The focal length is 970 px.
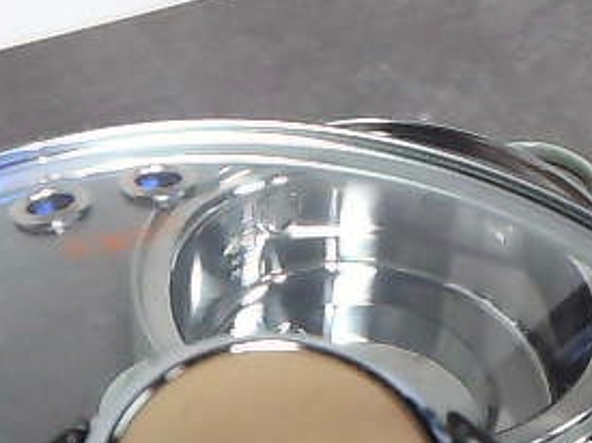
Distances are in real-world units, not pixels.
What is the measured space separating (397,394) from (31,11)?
84.3cm

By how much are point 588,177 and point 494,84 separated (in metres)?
0.30

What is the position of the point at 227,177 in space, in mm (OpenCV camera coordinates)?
(-16, -10, 220)

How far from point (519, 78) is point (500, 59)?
3.2 cm

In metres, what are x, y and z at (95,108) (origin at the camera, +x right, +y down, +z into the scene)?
(-0.166, -0.094, 0.811)

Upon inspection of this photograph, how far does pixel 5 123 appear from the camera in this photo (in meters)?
0.79

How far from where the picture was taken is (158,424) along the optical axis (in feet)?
0.34

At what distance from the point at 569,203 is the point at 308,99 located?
0.60 meters

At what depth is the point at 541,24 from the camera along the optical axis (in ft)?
2.99

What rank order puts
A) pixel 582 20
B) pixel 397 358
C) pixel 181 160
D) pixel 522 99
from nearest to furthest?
1. pixel 181 160
2. pixel 397 358
3. pixel 522 99
4. pixel 582 20

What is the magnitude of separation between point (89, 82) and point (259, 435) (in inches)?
30.37

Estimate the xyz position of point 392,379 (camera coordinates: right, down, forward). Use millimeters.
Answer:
(11, 18, 109)

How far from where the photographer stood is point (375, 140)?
0.23 metres

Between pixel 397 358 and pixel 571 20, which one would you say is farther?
pixel 571 20

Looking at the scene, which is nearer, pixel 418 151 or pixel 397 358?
pixel 418 151

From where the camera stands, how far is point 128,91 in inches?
32.57

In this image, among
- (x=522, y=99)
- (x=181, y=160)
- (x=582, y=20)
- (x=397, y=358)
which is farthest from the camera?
(x=582, y=20)

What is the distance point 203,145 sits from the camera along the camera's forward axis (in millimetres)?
216

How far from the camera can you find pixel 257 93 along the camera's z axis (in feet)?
2.71

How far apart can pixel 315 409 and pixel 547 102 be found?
0.74 m

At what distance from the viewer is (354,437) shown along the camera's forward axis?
4.10 inches

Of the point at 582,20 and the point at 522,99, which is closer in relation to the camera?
the point at 522,99

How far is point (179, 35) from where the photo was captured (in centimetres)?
90.0
